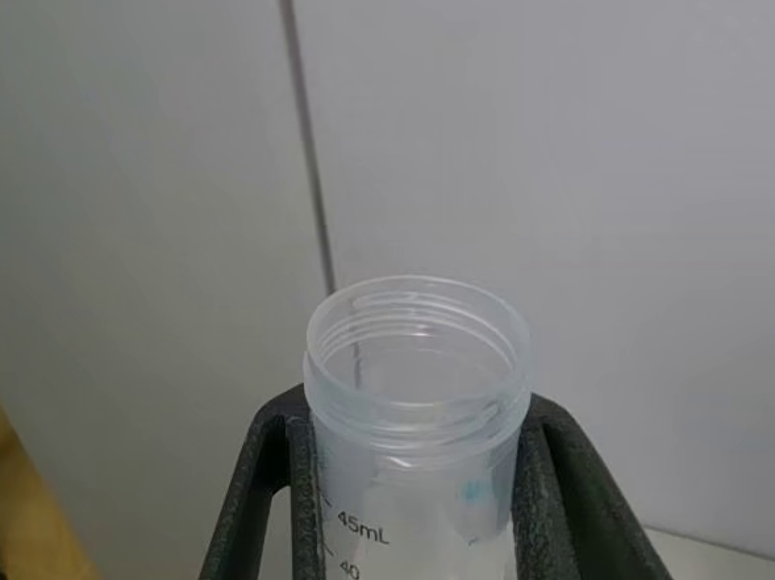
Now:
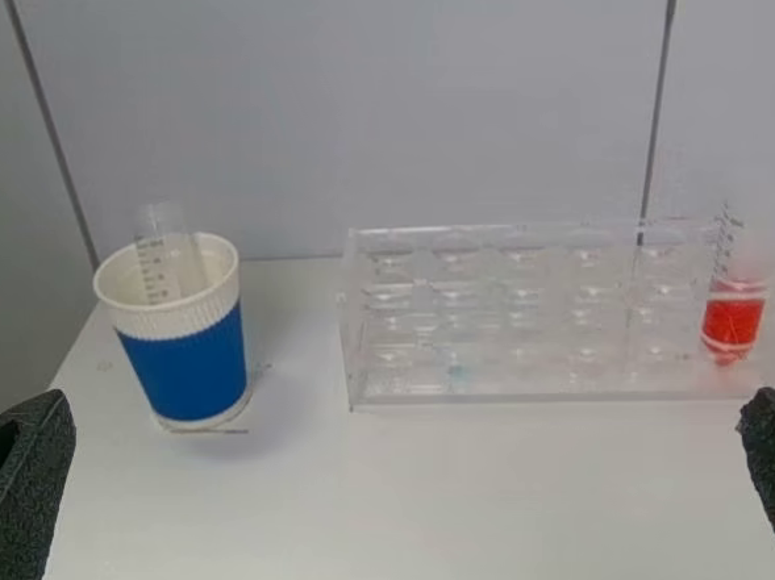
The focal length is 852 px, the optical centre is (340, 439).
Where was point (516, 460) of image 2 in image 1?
out of view
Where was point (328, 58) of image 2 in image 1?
[717, 339]
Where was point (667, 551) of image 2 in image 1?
out of view
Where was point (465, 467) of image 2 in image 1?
out of view
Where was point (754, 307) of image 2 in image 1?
out of view
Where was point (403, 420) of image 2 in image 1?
out of view
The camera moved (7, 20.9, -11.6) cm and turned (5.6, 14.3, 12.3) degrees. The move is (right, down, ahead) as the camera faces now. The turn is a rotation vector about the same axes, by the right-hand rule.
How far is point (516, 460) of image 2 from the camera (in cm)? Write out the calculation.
Match in image 1: out of view, so can't triangulate
Estimated depth ≈ 46.1 cm
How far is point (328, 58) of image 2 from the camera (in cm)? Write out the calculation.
Match in image 1: (717, 339)
Lens distortion: small
Without the rotation = (717, 339) rotated by (-5.6, -14.3, -12.3) degrees = (464, 377)
Disparity in y = 377 − 58 = 319 px
Pixels from centre = 377 − 439 = -62 px
Depth = (focal length × move down − pixels from centre × move ahead) / disparity = (852 × 20.9 − (-62) × (-11.6)) / 319 = (17806.8 − 719.2) / 319 = 17087.6 / 319 = 53.6 cm
